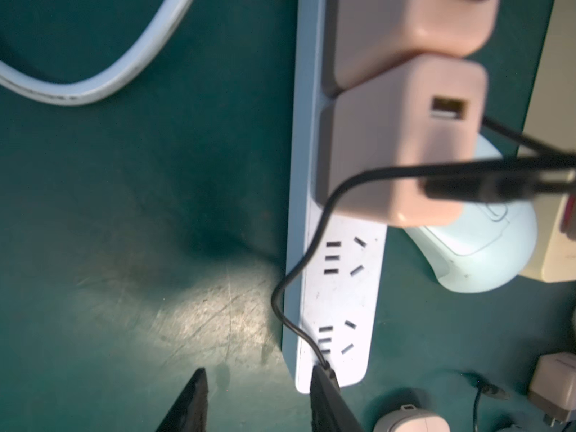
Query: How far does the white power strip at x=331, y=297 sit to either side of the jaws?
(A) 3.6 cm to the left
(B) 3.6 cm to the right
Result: (B) 3.6 cm to the right
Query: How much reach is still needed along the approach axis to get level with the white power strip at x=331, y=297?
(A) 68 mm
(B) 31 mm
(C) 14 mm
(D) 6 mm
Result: (B) 31 mm
